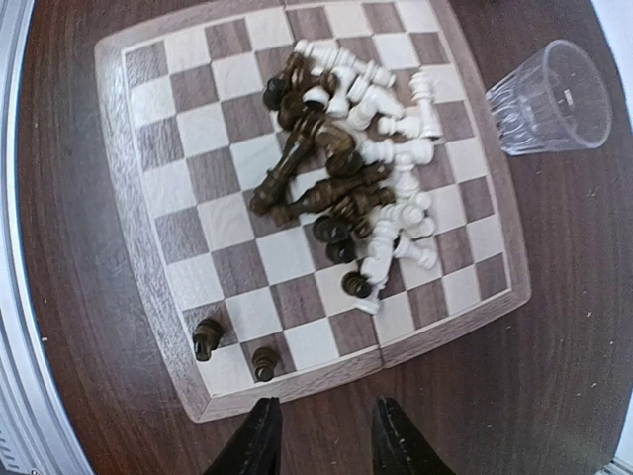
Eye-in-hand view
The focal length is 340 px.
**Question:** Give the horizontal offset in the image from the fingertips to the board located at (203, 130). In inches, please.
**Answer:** Left by 3.0 in

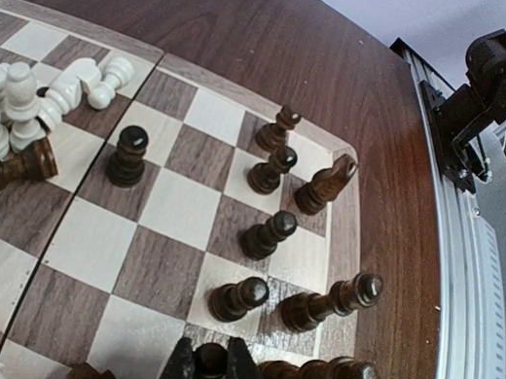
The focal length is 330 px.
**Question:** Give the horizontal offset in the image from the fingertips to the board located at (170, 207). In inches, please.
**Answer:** Left by 0.7 in

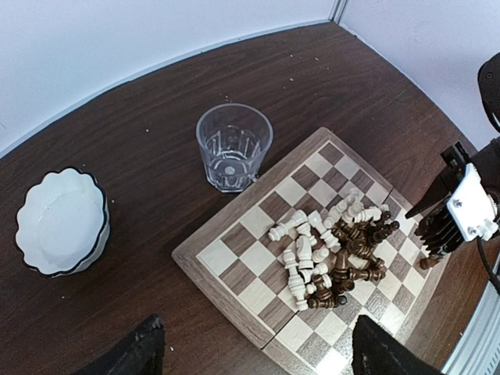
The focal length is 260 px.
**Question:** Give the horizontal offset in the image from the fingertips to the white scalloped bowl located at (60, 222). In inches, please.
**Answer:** Left by 10.3 in

